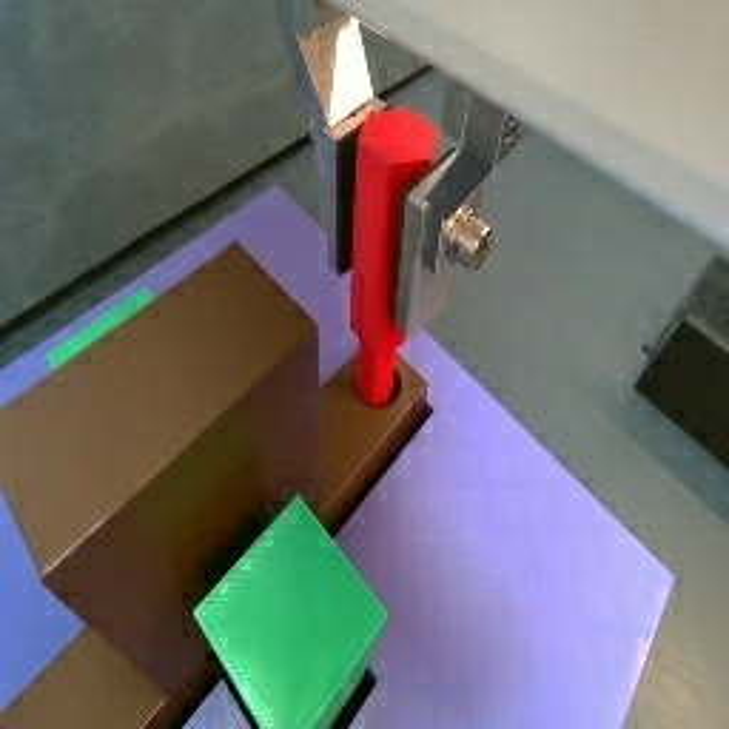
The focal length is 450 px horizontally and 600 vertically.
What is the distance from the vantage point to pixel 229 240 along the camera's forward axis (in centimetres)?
22.5

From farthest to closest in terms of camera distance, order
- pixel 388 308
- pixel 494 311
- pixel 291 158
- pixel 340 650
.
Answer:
1. pixel 291 158
2. pixel 494 311
3. pixel 388 308
4. pixel 340 650

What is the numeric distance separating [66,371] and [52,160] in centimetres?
23.4

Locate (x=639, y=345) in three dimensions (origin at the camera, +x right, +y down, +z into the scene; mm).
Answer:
(188, -11, 293)

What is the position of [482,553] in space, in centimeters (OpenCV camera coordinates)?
(4.6, 5.1, 16.2)

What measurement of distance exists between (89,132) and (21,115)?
33 millimetres

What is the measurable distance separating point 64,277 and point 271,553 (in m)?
0.24

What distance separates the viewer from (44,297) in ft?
0.85

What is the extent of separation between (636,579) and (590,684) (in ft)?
0.12

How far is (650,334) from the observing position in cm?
29.8

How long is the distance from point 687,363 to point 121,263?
341 mm

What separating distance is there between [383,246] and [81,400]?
0.267 feet

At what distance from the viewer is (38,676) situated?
0.12 m

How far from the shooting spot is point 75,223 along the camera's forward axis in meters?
0.27

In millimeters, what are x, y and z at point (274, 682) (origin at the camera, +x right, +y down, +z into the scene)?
(-16, 47, 89)

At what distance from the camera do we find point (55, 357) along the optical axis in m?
0.12

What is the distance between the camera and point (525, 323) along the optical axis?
0.959 ft

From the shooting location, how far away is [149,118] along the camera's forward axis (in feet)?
0.95

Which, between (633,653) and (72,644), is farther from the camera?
(633,653)

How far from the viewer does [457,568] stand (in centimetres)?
15.8

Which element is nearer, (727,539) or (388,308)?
(388,308)

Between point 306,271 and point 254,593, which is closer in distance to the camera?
point 254,593

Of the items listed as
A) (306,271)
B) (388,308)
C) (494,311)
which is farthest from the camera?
(494,311)
